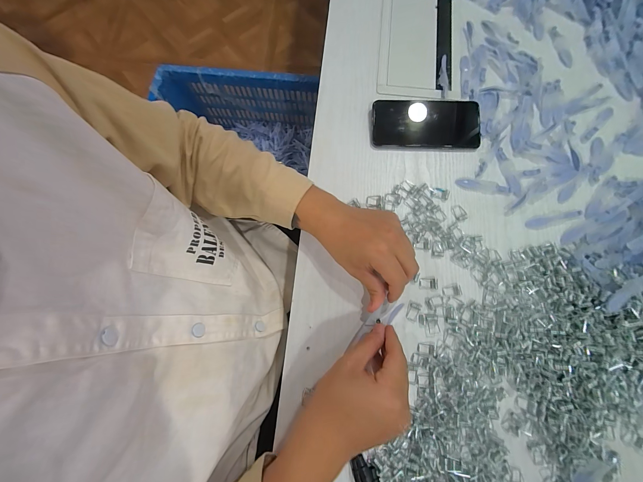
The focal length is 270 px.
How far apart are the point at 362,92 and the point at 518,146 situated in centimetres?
25.5

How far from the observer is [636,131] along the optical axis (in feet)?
1.36

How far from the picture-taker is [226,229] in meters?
0.44

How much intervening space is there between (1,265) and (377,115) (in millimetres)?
432

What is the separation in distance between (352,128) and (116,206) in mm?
330

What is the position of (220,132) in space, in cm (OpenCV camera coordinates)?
(-13.8, -14.7, 36.9)

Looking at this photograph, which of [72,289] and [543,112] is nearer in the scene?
[72,289]

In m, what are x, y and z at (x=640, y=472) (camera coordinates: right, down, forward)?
(0.370, 0.269, 0.314)

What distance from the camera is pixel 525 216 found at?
1.272 ft

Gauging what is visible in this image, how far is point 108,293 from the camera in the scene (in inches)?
9.16

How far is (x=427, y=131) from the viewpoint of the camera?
41.1 centimetres

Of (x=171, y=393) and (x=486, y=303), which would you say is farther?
(x=486, y=303)

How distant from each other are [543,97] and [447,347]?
42.5 centimetres

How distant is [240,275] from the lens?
376mm

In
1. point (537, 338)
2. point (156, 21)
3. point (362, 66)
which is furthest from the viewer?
point (156, 21)

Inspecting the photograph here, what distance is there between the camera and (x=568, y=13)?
1.557 ft

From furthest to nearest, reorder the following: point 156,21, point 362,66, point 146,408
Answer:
point 156,21, point 362,66, point 146,408

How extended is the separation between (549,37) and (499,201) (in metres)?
0.33

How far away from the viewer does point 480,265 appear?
0.37 meters

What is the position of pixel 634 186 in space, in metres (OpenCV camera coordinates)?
(0.448, -0.078, 0.388)

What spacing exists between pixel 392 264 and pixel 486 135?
0.915 feet

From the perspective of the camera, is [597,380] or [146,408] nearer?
[146,408]

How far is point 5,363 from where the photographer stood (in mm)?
149
